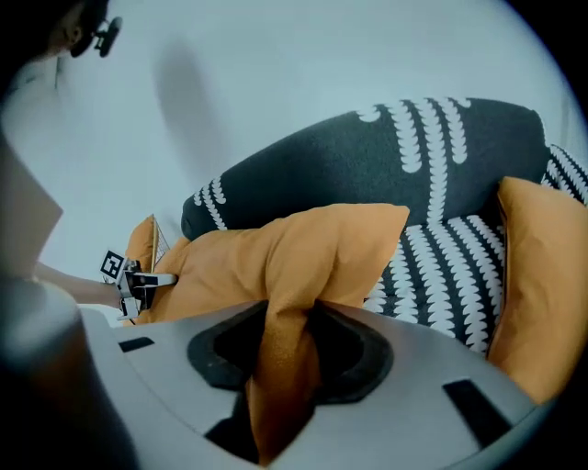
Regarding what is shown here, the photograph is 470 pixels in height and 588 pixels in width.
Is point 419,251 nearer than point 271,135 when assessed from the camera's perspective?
Yes

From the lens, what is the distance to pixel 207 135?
348 millimetres

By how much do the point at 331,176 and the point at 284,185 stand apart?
0.118 m

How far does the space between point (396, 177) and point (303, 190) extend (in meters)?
0.229

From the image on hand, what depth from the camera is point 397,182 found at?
10.88 inches

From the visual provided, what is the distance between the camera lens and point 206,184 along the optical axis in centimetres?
48.1

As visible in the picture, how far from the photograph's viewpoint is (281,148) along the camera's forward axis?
309mm

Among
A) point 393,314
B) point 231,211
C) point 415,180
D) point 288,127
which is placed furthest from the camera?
point 231,211

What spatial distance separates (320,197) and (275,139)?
20.6 centimetres

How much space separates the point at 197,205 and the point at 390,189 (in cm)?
64.0

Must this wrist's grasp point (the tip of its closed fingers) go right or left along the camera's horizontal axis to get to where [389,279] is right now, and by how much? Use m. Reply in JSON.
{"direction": "right", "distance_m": 0.213}

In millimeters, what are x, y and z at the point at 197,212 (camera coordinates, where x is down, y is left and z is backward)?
(-75, 386, -490)

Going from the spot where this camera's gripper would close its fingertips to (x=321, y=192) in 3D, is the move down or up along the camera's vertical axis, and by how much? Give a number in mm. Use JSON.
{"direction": "up", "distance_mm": 148}

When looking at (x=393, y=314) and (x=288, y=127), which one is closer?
(x=393, y=314)

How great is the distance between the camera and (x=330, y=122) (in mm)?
253

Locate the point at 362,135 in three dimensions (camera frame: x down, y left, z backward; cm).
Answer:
(-21.1, -15.2, -25.1)

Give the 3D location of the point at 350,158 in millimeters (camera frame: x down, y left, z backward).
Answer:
(-162, -127, -275)

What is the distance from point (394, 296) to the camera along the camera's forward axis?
8.78 inches

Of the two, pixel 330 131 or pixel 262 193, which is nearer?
pixel 330 131

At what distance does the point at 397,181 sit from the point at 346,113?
0.641 ft

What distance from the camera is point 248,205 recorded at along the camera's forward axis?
40.2 centimetres

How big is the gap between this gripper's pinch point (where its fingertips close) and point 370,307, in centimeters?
21.3

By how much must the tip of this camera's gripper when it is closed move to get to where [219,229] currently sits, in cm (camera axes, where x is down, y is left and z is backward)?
(-5.7, 27.3, -38.1)

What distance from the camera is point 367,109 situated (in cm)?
21.6

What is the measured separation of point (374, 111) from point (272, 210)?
1.148ft

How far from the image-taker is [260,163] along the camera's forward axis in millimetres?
339

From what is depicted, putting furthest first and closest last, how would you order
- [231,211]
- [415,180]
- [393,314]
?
[231,211], [415,180], [393,314]
